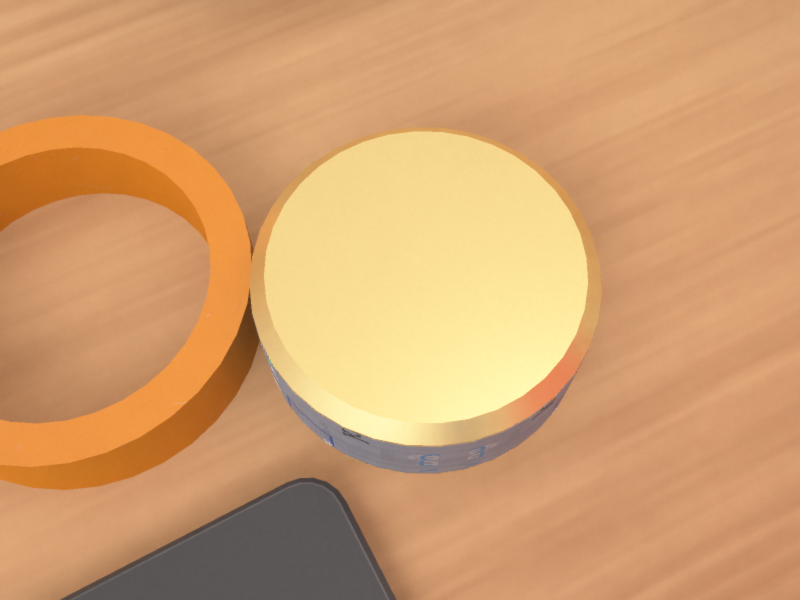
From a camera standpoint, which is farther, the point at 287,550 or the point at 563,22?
the point at 563,22

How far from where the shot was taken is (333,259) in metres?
0.22

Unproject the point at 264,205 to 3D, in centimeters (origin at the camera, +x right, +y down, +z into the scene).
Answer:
(-3.9, -2.7, 27.0)

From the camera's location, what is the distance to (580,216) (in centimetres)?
23.3

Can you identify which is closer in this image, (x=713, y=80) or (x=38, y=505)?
(x=38, y=505)

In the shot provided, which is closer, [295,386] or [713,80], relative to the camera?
[295,386]

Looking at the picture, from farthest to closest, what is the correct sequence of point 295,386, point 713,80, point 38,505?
point 713,80 > point 38,505 > point 295,386

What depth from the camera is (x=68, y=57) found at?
0.29 meters

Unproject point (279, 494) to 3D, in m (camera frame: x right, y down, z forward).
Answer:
(-0.029, 0.047, 0.228)

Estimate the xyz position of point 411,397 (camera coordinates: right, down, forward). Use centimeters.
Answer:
(0.3, 2.2, 21.0)

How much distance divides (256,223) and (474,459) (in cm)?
9.4

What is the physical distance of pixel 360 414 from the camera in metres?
0.21

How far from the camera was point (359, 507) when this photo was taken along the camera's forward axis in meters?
0.23

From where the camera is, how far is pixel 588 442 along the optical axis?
0.24 meters

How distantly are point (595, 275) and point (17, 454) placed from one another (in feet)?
0.46

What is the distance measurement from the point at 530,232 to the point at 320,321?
0.06m

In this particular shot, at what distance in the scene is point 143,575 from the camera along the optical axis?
22.0cm

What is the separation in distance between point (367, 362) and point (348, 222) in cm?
3.7

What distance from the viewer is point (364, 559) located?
0.22 m

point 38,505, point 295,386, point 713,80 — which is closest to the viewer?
point 295,386

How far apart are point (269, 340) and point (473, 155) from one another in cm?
6.9

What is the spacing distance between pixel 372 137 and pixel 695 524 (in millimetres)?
127

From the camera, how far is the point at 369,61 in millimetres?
291
